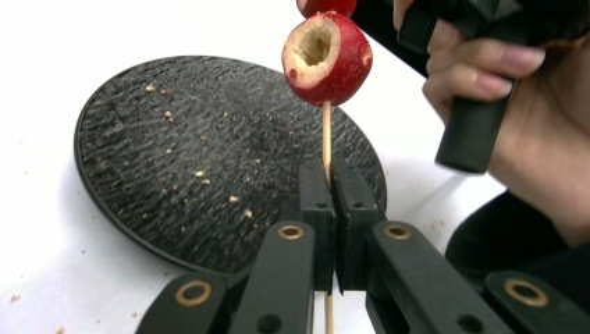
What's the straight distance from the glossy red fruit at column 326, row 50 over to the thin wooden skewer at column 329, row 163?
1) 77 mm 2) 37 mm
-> 2
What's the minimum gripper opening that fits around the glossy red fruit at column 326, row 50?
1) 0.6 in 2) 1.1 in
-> 2
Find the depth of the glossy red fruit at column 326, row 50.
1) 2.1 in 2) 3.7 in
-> 2
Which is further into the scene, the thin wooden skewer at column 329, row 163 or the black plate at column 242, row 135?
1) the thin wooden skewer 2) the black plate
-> 2
